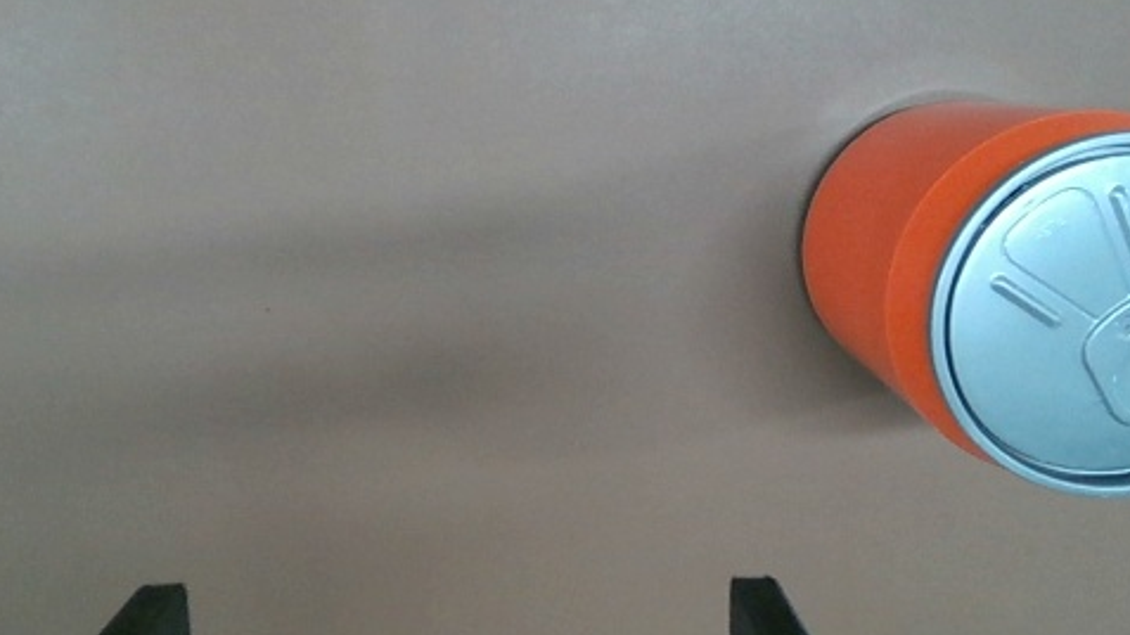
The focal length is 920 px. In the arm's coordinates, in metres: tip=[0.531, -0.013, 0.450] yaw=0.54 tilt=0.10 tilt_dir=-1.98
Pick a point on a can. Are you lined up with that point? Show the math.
Can: at (1050, 278)
Spot straight below the gripper: (556, 228)
Error right in the picture ≈ 0.223 m
Error up in the picture ≈ 0.007 m (as if seen from straight overhead; perspective puts the point's pixel below the landing spot)
Picture right, in the arm's axes = (cos(yaw), sin(yaw)) = (cos(0.54), sin(0.54)) = (0.858, 0.514)
Picture up, in the arm's axes = (-sin(yaw), cos(yaw)) = (-0.514, 0.858)
Move = error right · picture right + error up · picture up = 0.223 · (0.858, 0.514) + 0.007 · (-0.514, 0.858) = (0.188, 0.121) m
Goal = tip + move = (0.531, -0.013) + (0.188, 0.121) = (0.719, 0.108) m
Length of the move = √(0.188² + 0.121²) = 0.224 m
Lined up (within 0.02 m)? 0.224 ≥ 0.02, so no
